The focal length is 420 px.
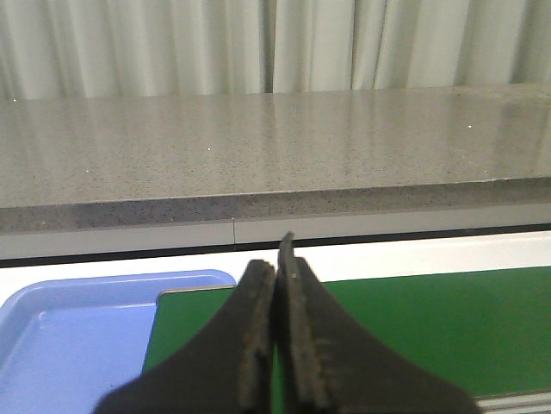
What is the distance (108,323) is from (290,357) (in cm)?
45.5

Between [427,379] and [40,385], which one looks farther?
[40,385]

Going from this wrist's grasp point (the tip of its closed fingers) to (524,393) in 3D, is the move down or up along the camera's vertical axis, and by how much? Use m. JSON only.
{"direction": "down", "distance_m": 0.121}

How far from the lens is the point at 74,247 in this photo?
1.956ft

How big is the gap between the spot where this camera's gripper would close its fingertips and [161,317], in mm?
308

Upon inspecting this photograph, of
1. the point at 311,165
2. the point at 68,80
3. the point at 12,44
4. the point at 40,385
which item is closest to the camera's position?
the point at 40,385

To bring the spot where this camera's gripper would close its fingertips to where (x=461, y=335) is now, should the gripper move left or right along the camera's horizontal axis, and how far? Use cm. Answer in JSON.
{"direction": "right", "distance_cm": 16.5}

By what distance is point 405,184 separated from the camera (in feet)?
1.952

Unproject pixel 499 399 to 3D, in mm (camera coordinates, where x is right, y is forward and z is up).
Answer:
(168, 321, -157)

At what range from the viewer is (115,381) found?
416 millimetres

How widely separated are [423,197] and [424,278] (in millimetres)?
183

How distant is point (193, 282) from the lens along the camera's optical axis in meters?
0.514

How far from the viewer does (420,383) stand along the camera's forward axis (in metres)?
0.060

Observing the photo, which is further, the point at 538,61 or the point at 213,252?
the point at 538,61

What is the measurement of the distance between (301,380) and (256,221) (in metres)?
0.526

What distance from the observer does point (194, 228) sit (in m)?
0.601

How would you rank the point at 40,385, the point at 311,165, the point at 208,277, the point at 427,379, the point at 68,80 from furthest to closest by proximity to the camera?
the point at 68,80
the point at 311,165
the point at 208,277
the point at 40,385
the point at 427,379

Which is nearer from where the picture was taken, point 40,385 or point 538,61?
point 40,385

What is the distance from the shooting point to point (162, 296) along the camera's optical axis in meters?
0.422

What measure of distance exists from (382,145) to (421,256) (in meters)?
0.224

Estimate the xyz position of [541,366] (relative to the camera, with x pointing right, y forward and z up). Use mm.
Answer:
(216, 347, -143)

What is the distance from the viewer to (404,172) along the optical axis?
63.1cm

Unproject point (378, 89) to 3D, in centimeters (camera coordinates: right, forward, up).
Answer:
(27.9, 115.9, 27.3)

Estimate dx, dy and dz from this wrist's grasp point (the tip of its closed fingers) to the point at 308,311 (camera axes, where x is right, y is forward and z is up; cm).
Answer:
(0.7, -3.1, 0.9)

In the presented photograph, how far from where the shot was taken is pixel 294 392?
85 millimetres

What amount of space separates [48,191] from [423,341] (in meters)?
0.513

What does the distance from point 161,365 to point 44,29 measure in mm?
1194
